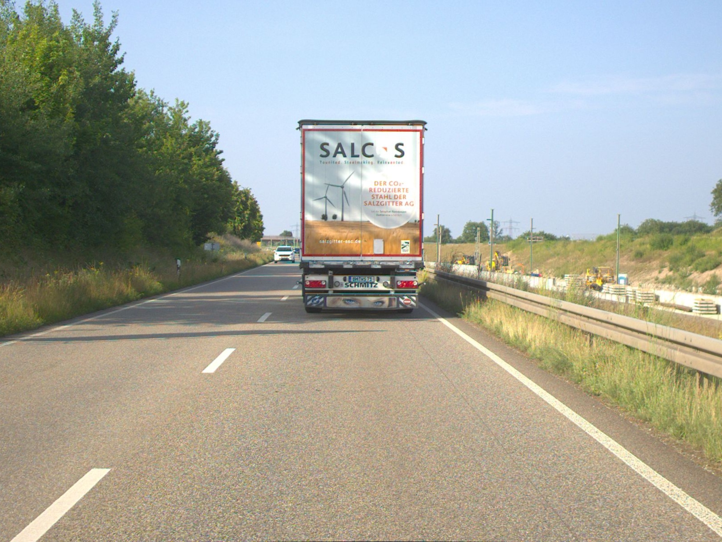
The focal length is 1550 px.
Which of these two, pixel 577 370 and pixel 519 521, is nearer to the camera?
pixel 519 521

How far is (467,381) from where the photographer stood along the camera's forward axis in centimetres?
1746

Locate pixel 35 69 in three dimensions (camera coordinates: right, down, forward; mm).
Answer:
(-10731, -6592, 50964)

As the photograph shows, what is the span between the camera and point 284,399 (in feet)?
50.4

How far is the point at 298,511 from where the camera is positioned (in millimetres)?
8996

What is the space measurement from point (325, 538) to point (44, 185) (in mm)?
44016

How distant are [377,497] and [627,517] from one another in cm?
154

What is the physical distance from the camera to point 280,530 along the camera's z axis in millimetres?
8369

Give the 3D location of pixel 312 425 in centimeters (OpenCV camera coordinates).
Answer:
(-41, 131, 1319)

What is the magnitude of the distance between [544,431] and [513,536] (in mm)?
4639

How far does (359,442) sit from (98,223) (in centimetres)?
4997

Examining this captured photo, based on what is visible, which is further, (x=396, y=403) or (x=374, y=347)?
(x=374, y=347)

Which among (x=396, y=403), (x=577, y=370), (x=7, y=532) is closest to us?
(x=7, y=532)

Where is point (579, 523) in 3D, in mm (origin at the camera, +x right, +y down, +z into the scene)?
(1198, 1376, 8487)

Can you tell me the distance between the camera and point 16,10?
57265 mm

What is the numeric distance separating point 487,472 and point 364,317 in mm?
21059

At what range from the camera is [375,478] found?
10.2 metres

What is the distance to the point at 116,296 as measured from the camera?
123ft

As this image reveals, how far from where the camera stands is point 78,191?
50.9m

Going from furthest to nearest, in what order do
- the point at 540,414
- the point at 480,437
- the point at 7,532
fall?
the point at 540,414
the point at 480,437
the point at 7,532

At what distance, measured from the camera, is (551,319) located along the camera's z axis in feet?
79.3

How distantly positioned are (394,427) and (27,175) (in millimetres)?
38235

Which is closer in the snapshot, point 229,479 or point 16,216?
point 229,479
